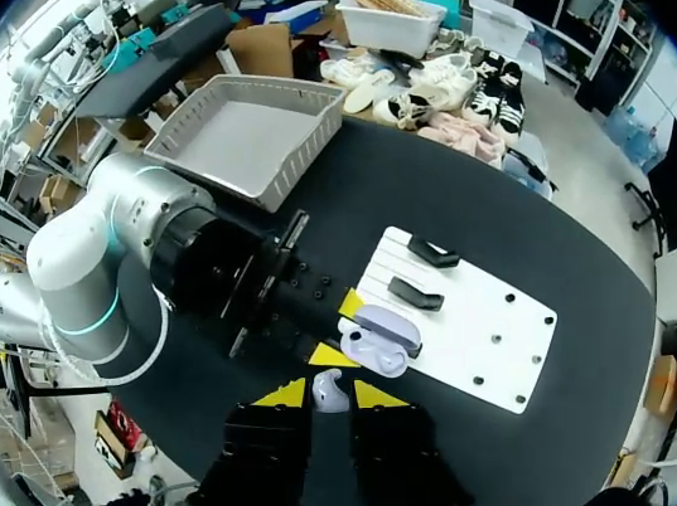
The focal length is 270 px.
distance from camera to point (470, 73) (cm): 72
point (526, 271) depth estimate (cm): 33
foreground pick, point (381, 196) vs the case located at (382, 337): case located at (382, 337)
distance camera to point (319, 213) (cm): 40
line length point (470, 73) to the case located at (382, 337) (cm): 102
